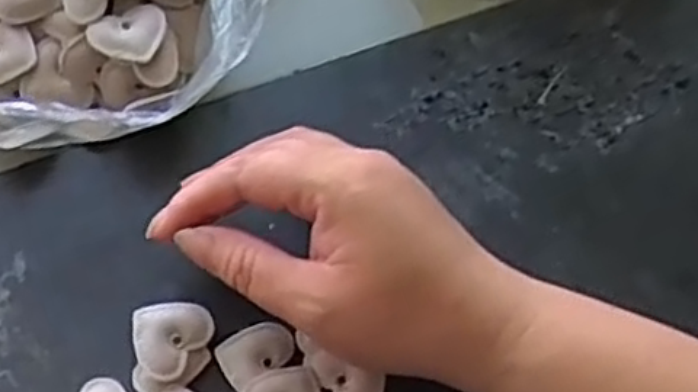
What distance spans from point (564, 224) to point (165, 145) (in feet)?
0.588

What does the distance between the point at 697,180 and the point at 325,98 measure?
0.167 metres

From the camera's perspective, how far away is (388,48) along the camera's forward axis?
0.456m

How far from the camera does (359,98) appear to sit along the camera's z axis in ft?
1.436

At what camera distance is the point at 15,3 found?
0.409 meters

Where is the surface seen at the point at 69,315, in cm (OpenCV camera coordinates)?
(-11.4, 4.9, 36.9)

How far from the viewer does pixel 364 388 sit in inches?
14.34

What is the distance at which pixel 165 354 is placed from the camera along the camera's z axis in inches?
14.03

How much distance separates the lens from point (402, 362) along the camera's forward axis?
12.94 inches

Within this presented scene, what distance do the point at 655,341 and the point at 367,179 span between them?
0.368 feet

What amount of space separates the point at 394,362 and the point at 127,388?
107 mm

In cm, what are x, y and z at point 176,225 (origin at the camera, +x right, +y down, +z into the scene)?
(-6.5, 1.1, 34.5)

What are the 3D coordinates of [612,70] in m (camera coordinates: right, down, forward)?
(0.120, -0.057, 0.462)

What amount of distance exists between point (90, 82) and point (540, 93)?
204 millimetres

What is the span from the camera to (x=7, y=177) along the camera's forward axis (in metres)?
0.400

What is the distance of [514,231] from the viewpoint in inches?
16.36

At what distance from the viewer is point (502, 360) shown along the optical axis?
32.3 centimetres
